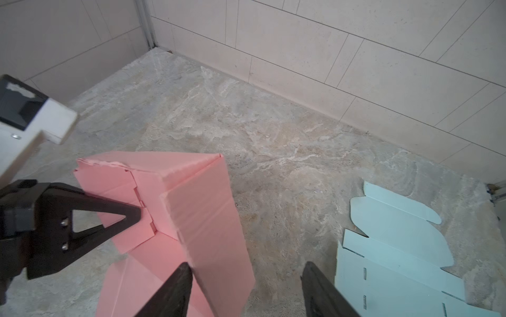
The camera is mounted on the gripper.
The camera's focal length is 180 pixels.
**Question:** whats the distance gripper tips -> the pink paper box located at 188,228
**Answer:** 3.6 centimeters

